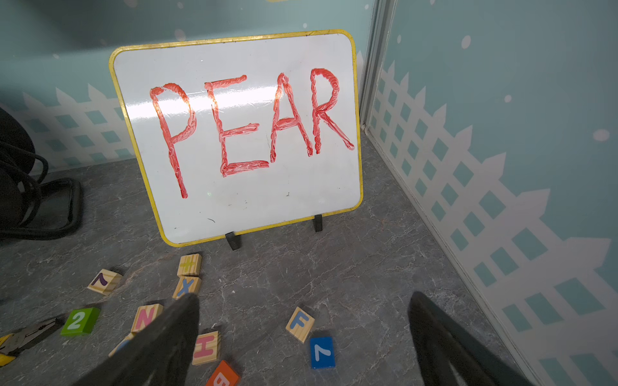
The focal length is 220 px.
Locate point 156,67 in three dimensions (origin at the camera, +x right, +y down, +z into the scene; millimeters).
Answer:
(-206, -156, 302)

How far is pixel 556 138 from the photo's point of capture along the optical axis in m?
0.235

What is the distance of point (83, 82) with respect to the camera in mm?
454

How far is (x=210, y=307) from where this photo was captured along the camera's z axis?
0.327 m

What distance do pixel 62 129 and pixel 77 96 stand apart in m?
0.098

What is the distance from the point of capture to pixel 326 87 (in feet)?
1.154

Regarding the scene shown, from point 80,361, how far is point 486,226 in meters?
0.607

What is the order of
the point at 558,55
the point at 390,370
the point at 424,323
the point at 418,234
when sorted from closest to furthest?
the point at 424,323 < the point at 558,55 < the point at 390,370 < the point at 418,234

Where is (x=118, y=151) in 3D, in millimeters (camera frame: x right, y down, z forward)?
(-487, -88, 567)

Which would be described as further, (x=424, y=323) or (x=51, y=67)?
(x=51, y=67)

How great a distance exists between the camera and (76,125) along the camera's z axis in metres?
0.504

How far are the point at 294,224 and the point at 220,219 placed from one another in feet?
0.442

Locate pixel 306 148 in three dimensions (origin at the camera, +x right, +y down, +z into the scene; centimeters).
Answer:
(0.4, -6.1, 36.8)

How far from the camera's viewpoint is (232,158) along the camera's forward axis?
348mm

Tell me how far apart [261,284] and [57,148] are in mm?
609

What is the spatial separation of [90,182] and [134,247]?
239mm

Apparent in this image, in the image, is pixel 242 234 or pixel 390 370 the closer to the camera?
pixel 390 370

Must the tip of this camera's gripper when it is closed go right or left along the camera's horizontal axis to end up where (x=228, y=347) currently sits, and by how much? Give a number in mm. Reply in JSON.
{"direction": "left", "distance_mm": 103}

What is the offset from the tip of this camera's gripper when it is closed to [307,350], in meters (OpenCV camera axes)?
(0.005, 0.154, 0.195)

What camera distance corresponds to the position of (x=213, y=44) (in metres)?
0.309

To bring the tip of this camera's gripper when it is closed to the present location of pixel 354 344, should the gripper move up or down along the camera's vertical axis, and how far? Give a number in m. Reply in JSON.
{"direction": "down", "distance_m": 0.149}

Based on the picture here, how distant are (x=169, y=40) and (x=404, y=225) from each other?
583mm

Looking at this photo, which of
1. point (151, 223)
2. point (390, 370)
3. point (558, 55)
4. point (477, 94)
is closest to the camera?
point (558, 55)

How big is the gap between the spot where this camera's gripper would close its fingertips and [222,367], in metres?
0.257

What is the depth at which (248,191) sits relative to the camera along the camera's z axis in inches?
14.38

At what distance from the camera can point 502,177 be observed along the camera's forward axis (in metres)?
0.299
